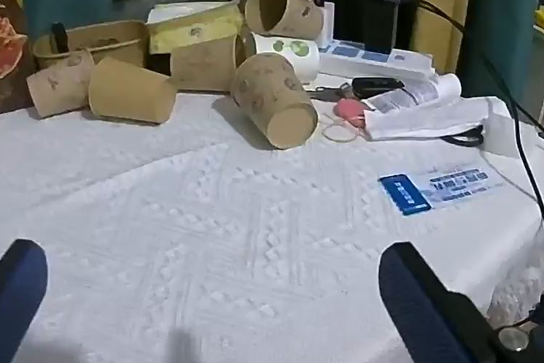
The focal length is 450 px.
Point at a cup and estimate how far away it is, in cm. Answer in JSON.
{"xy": [266, 86], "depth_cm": 44.6}
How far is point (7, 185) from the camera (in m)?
0.404
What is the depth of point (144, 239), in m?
0.334
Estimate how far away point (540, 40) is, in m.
0.854
